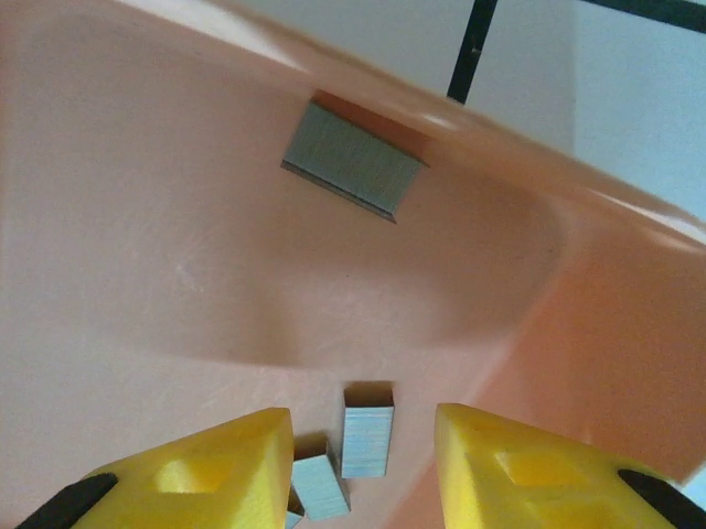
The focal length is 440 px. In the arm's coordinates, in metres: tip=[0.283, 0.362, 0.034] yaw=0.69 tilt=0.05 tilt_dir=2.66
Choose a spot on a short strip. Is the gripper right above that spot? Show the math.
Short strip: at (366, 441)
Where the gripper would land: (362, 370)
Error right in the picture ≈ 0.002 m
Error up in the picture ≈ -0.023 m
Picture right, in the arm's axes = (cos(yaw), sin(yaw)) = (cos(0.69), sin(0.69)) = (0.771, 0.637)
Picture up, in the arm's axes = (-sin(yaw), cos(yaw)) = (-0.637, 0.771)
Move = error right × picture right + error up × picture up = 0.002 × (0.771, 0.637) + (-0.023) × (-0.637, 0.771) = (0.016, -0.016) m
Goal = tip + move = (0.283, 0.362) + (0.016, -0.016) = (0.299, 0.346) m
Length of the move = √(0.016² + (-0.016)²) = 0.023 m
Lined up (within 0.02 m)? 0.023 ≥ 0.02, so no
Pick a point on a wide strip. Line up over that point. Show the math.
Wide strip: at (353, 168)
Where the gripper would land: (362, 370)
Error right in the picture ≈ -0.001 m
Error up in the picture ≈ 0.052 m
Picture right, in the arm's axes = (cos(yaw), sin(yaw)) = (cos(0.69), sin(0.69)) = (0.771, 0.637)
Picture up, in the arm's axes = (-sin(yaw), cos(yaw)) = (-0.637, 0.771)
Move = error right × picture right + error up × picture up = -0.001 × (0.771, 0.637) + 0.052 × (-0.637, 0.771) = (-0.034, 0.039) m
Goal = tip + move = (0.283, 0.362) + (-0.034, 0.039) = (0.249, 0.401) m
Length of the move = √((-0.034)² + 0.039²) = 0.052 m
Lined up before the move (within 0.02 m)? 0.052 ≥ 0.02, so no
